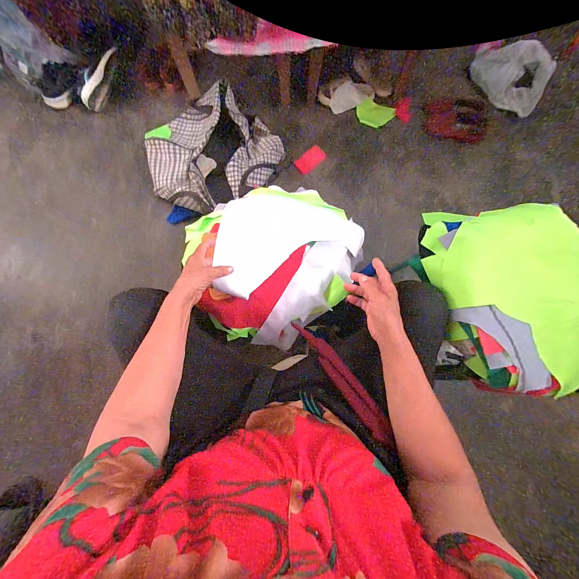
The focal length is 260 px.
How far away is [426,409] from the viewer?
0.38 m

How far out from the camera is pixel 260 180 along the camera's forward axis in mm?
962

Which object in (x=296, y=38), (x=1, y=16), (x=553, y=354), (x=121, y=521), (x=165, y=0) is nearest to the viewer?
(x=121, y=521)

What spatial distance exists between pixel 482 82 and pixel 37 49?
1815 millimetres

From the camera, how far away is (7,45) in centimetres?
97.1

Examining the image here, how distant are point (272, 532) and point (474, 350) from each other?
431 mm

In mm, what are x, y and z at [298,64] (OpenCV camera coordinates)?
(32, -853, 991)

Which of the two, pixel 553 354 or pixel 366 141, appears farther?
pixel 366 141

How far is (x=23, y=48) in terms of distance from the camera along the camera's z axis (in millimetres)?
972

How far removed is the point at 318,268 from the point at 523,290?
367 millimetres

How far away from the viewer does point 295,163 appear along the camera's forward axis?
107.8 cm

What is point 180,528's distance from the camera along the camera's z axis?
204 millimetres

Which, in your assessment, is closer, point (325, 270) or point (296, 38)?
point (325, 270)

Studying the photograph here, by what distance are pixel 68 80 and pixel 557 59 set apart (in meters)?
1.95

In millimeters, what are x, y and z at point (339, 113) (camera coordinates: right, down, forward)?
(214, -747, 1109)

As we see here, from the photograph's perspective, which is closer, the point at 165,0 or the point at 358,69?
the point at 165,0

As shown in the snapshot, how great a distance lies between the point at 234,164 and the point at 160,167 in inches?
11.40

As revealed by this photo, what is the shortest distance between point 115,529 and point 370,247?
39.08 inches

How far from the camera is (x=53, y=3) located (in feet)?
3.13

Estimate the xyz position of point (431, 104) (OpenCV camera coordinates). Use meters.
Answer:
(0.580, -0.755, 1.067)

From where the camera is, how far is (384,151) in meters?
1.07

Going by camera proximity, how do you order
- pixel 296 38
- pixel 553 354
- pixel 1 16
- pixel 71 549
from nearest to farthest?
1. pixel 71 549
2. pixel 553 354
3. pixel 296 38
4. pixel 1 16

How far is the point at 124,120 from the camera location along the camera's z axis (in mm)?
1110
